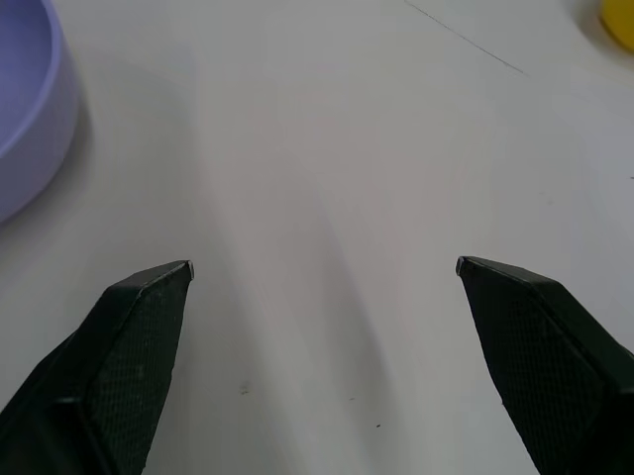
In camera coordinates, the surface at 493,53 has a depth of 9 in.
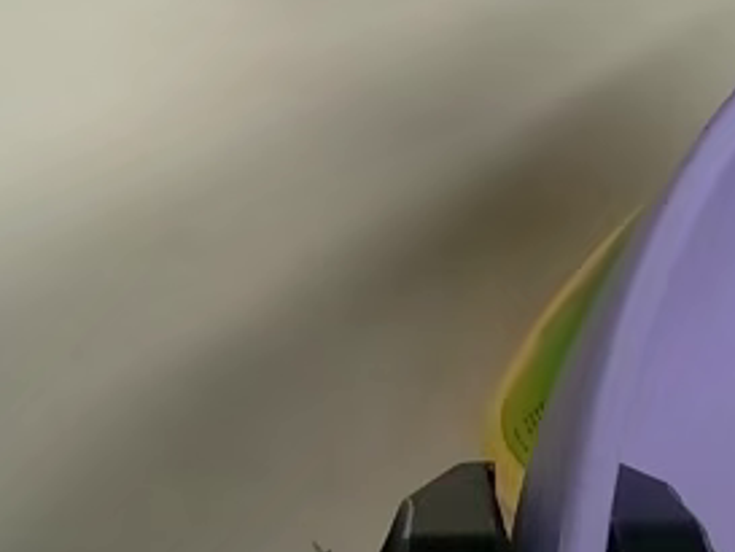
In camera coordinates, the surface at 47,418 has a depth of 10 in.
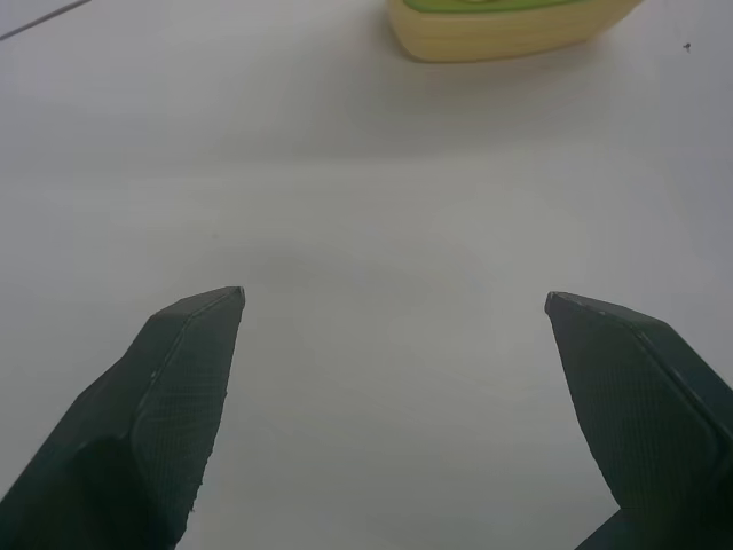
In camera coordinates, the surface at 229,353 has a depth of 4 in.
